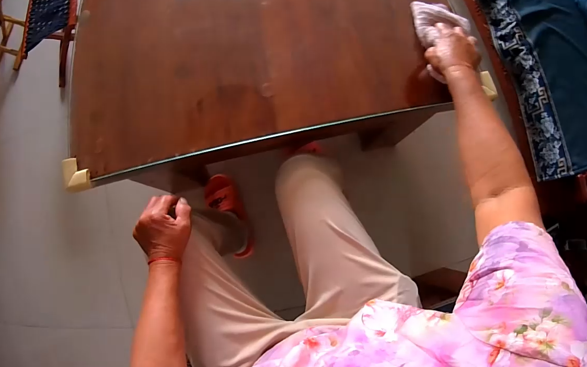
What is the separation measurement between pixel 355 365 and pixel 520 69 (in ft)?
2.73

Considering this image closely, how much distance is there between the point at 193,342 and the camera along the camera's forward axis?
452mm

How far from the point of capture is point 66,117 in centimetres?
47.8

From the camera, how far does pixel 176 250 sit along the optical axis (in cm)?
44.7

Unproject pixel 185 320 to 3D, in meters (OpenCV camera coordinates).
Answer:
(-0.173, 0.218, 0.457)

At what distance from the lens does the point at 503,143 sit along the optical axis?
0.33m

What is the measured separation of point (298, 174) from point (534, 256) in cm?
35.6

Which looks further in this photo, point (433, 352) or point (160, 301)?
point (160, 301)

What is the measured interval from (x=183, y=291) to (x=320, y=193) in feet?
0.89

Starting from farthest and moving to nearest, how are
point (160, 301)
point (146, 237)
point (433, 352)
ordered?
1. point (146, 237)
2. point (160, 301)
3. point (433, 352)

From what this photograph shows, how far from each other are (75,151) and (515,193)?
0.67 m

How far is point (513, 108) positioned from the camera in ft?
2.64

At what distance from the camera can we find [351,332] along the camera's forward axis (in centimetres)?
34.2

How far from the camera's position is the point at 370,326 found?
0.36 m

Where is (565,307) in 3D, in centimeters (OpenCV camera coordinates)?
(19.2, 9.3, 15.5)

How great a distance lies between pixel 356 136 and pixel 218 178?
1.504ft

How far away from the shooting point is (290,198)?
19.92 inches

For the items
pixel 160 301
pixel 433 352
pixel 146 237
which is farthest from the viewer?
pixel 146 237

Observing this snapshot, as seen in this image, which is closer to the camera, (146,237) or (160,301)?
(160,301)

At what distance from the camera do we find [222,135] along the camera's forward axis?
0.49 meters

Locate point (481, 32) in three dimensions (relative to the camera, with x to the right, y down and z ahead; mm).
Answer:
(645, -520, 876)

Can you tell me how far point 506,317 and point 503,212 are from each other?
147mm
